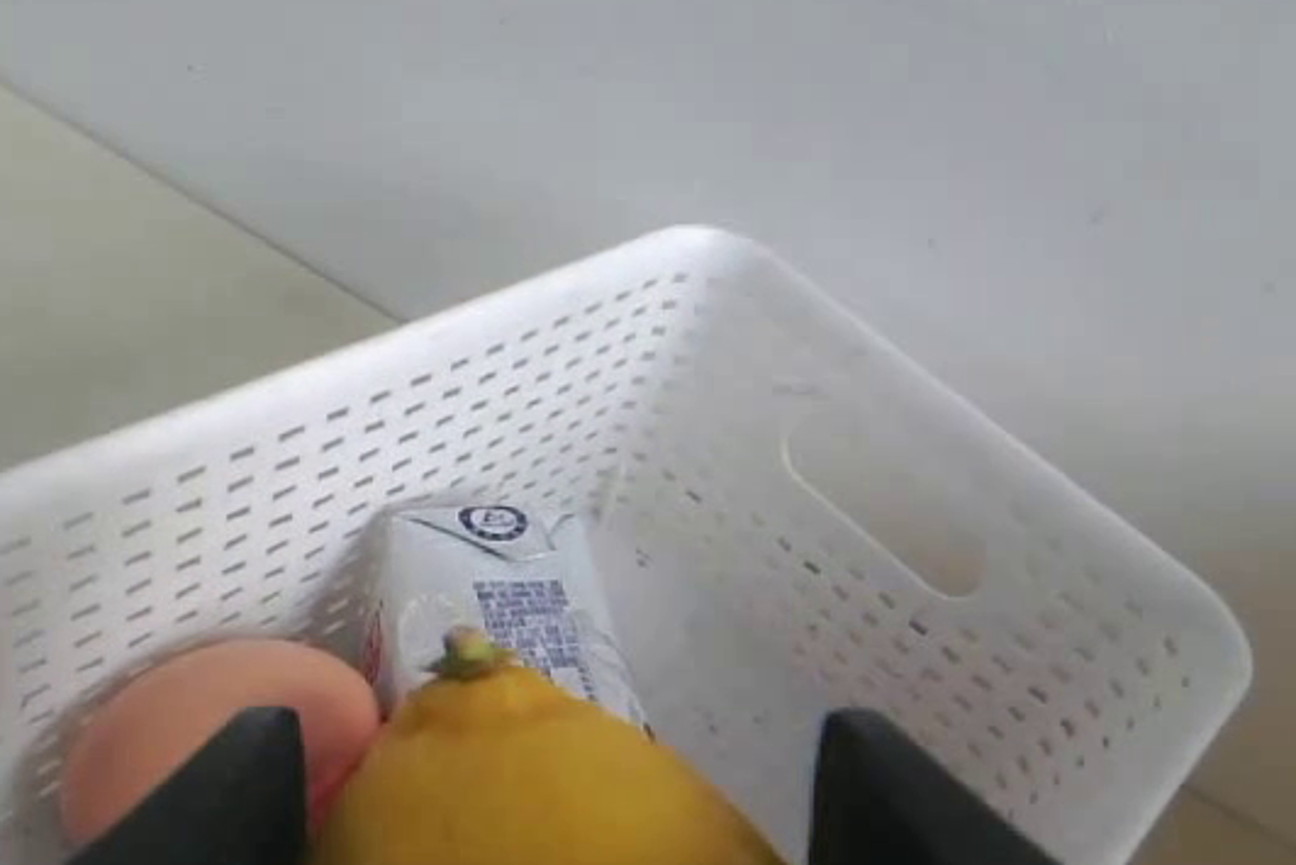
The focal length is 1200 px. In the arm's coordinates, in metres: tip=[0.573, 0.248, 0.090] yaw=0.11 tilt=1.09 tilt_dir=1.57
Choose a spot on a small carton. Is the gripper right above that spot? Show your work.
Small carton: at (488, 598)
Where the gripper would land: below the picture
Offset right in the picture ≈ 0.004 m
Offset up in the picture ≈ 0.080 m
Picture right, in the arm's axes = (cos(yaw), sin(yaw)) = (cos(0.11), sin(0.11)) = (0.994, 0.110)
Picture up, in the arm's axes = (-sin(yaw), cos(yaw)) = (-0.110, 0.994)
Move = offset right · picture right + offset up · picture up = 0.004 · (0.994, 0.110) + 0.080 · (-0.110, 0.994) = (-0.005, 0.080) m
Goal = tip + move = (0.573, 0.248) + (-0.005, 0.080) = (0.568, 0.328) m
Distance to move = √((-0.005)² + 0.080²) = 0.080 m
Lined up (within 0.02 m)? 0.080 ≥ 0.02, so no
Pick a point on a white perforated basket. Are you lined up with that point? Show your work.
White perforated basket: at (948, 539)
Where the gripper would land: below the picture
Offset right in the picture ≈ 0.102 m
Offset up in the picture ≈ 0.105 m
Picture right, in the arm's axes = (cos(yaw), sin(yaw)) = (cos(0.11), sin(0.11)) = (0.994, 0.110)
Picture up, in the arm's axes = (-sin(yaw), cos(yaw)) = (-0.110, 0.994)
Move = offset right · picture right + offset up · picture up = 0.102 · (0.994, 0.110) + 0.105 · (-0.110, 0.994) = (0.090, 0.116) m
Goal = tip + move = (0.573, 0.248) + (0.090, 0.116) = (0.663, 0.364) m
Distance to move = √(0.090² + 0.116²) = 0.147 m
Lined up (within 0.02 m)? 0.147 ≥ 0.02, so no
